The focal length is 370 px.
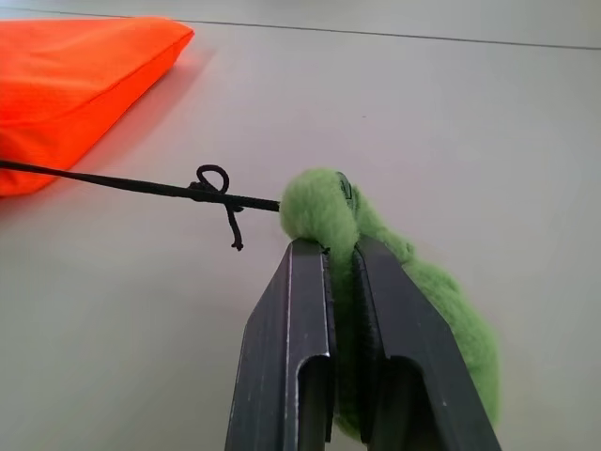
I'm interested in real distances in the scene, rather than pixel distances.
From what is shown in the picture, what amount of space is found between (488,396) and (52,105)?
24.1 cm

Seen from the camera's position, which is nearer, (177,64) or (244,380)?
(244,380)

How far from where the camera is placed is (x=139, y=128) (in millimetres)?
240

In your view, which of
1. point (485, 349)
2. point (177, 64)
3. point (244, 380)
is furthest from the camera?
point (177, 64)

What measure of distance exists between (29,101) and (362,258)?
0.219 m

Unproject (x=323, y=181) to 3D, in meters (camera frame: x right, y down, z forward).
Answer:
(0.007, -0.011, 0.090)

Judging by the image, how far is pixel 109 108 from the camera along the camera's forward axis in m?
0.228

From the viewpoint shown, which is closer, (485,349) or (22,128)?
(485,349)

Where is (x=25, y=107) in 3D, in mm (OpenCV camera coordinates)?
(-148, -65, 201)

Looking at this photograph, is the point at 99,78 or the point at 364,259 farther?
the point at 99,78

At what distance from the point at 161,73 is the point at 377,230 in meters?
0.233

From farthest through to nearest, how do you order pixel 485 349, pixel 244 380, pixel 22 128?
pixel 22 128
pixel 485 349
pixel 244 380

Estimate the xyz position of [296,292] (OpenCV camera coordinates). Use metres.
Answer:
(0.000, 0.012, 0.068)

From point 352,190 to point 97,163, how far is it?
186mm

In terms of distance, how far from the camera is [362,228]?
94 millimetres

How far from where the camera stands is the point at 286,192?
0.312 ft

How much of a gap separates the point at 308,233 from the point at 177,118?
18.9 cm

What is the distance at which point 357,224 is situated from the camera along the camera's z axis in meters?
0.092

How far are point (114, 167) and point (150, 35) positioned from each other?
115 mm

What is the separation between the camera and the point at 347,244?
83 millimetres

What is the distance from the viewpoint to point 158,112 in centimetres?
25.0

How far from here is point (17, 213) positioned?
7.80 inches

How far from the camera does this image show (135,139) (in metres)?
0.233
